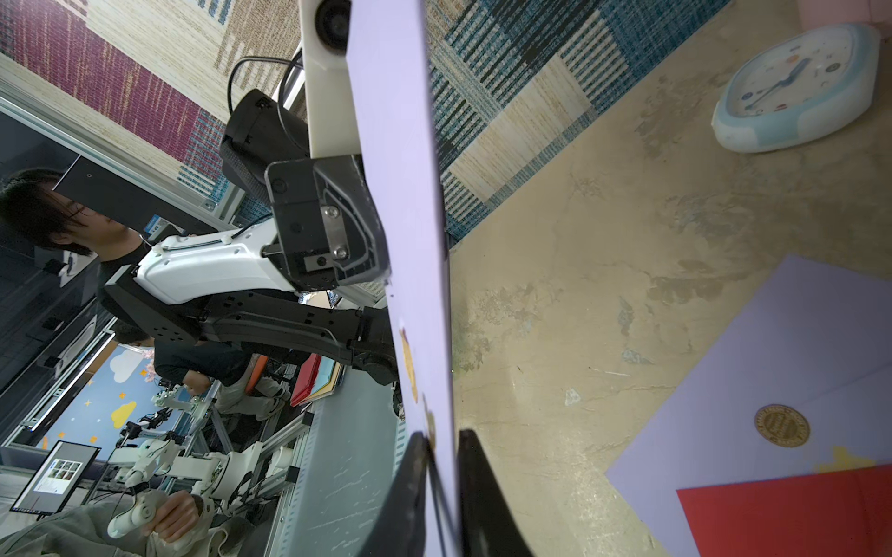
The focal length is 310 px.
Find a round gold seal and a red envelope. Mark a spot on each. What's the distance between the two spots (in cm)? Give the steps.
Round gold seal: at (782, 424), depth ≈ 20.7 cm
Red envelope: at (785, 509), depth ≈ 19.1 cm
Difference in the image plane ≈ 4.4 cm
Depth difference = 20.7 - 19.1 = 1.6 cm
Straight-line distance = √(difference in the image plane² + depth difference²) = √(4.4² + 1.6²) = 4.7 cm
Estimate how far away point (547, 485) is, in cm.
30.3
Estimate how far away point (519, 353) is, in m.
0.405
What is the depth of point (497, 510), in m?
0.065
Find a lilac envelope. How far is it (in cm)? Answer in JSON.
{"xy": [803, 351], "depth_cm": 21.5}
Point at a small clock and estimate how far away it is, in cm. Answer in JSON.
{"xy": [800, 91], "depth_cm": 26.0}
